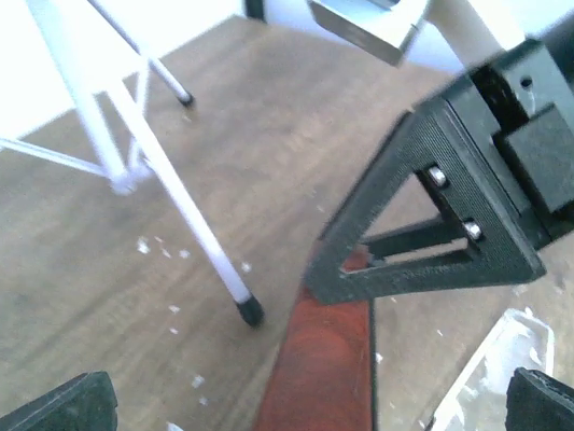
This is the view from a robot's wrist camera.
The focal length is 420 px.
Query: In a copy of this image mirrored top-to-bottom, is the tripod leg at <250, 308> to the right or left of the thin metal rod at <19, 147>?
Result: right
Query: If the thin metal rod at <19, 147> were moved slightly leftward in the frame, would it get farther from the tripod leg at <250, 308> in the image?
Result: yes
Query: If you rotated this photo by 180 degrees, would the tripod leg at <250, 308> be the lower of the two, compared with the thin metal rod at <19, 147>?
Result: no
